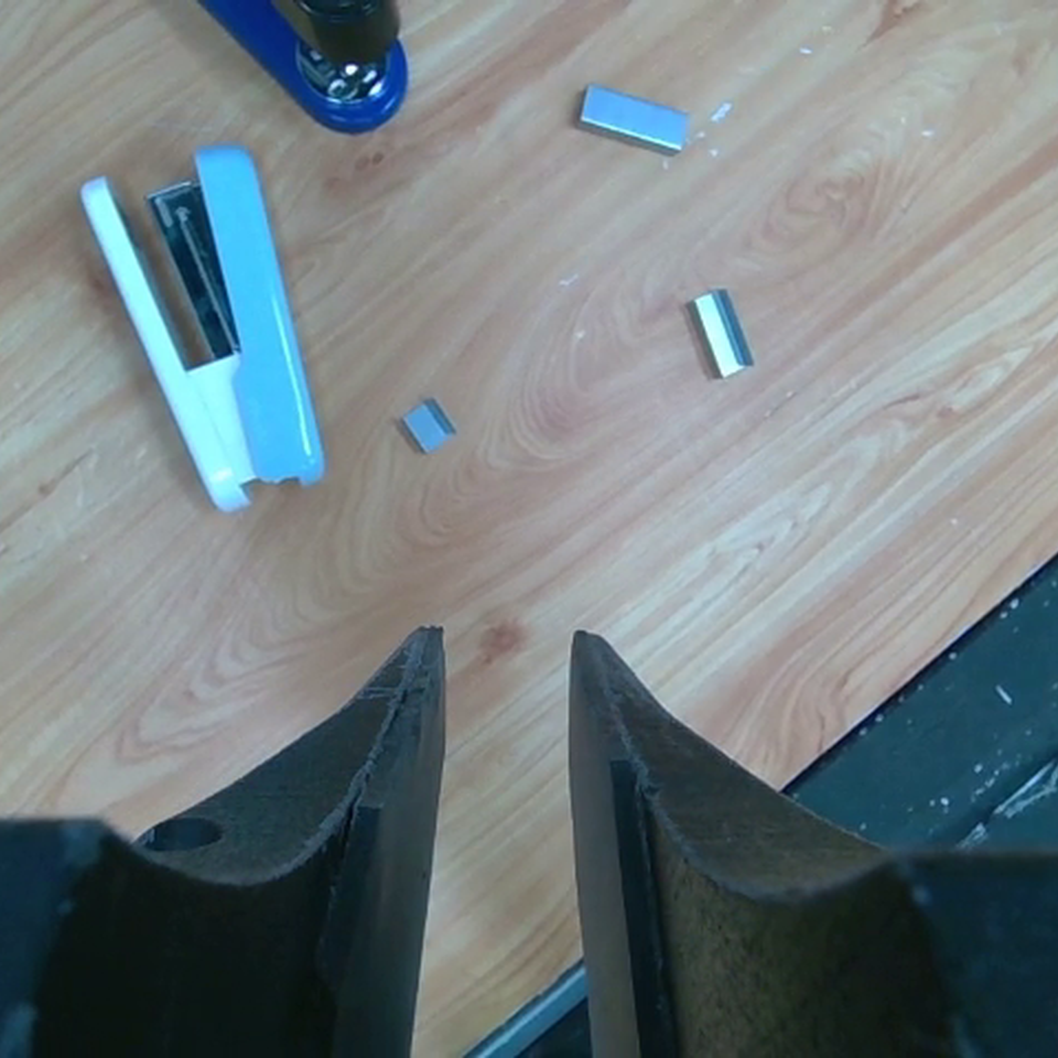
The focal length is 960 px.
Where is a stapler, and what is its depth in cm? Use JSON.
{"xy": [239, 397], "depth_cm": 28.7}
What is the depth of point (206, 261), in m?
0.285
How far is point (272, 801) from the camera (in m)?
0.082
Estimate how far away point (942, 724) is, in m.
0.368
